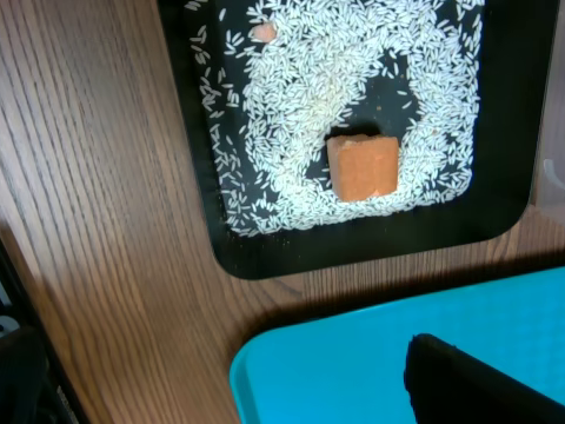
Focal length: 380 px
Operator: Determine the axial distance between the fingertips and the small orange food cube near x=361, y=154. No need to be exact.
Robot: Depth-wise, along the approach, the small orange food cube near x=361, y=154 lies in front of the fingers by 14 centimetres.
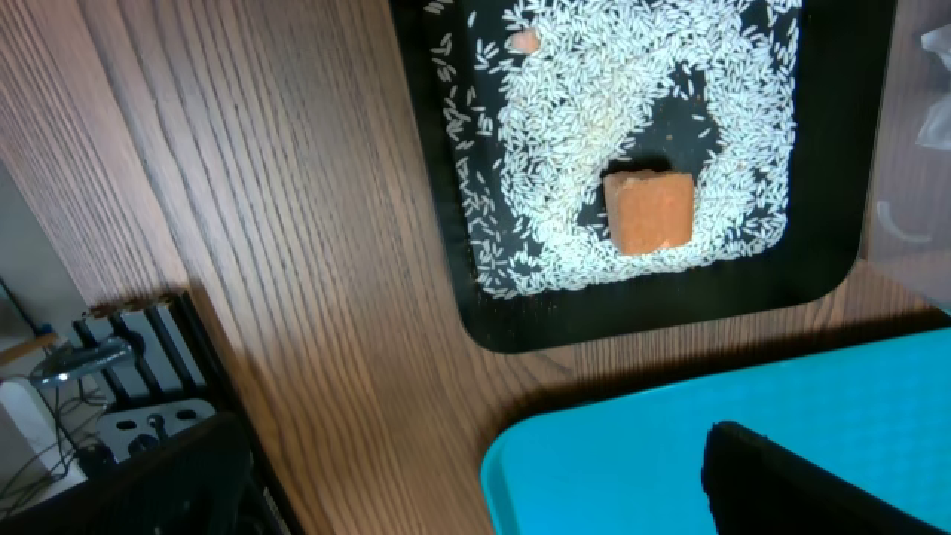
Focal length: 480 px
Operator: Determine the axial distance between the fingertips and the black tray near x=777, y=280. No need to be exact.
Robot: Depth-wise, along the approach, the black tray near x=777, y=280 lies in front of the fingers by 16 centimetres.
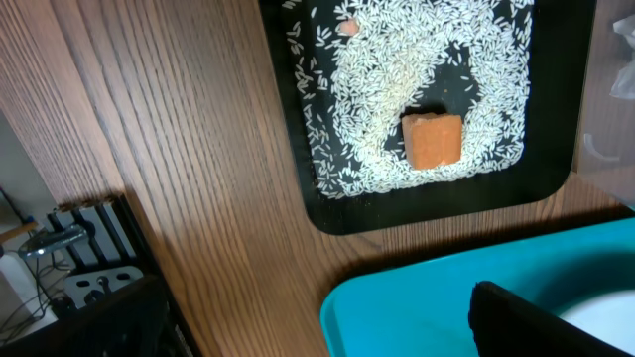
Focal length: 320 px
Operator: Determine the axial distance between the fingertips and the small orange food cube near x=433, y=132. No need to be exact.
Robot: Depth-wise, along the approach, the small orange food cube near x=433, y=132 lies in front of the fingers by 14 centimetres.
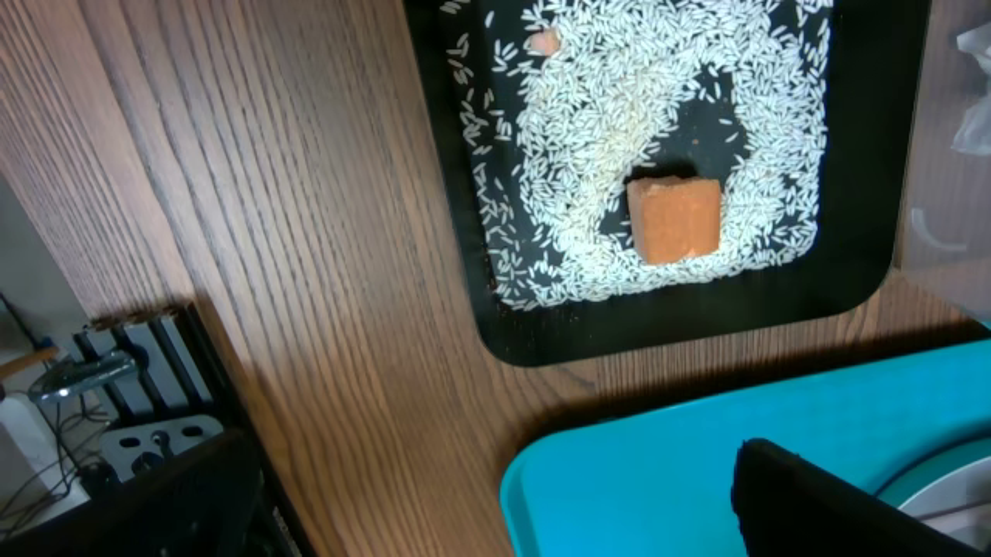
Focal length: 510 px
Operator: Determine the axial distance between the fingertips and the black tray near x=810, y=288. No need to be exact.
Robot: Depth-wise, along the approach, the black tray near x=810, y=288 lies in front of the fingers by 16 centimetres.
